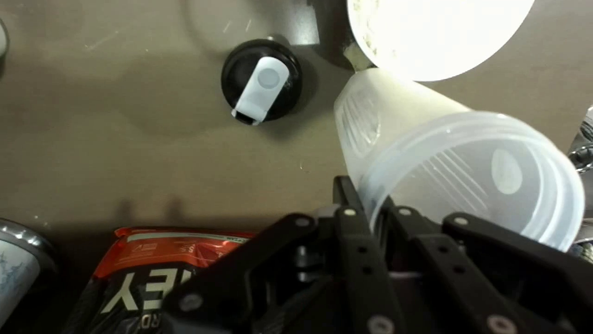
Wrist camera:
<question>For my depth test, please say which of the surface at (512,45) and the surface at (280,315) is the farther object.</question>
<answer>surface at (512,45)</answer>
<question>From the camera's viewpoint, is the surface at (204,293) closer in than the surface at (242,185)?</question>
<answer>Yes.</answer>
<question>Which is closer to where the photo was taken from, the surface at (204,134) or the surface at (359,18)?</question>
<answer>surface at (359,18)</answer>
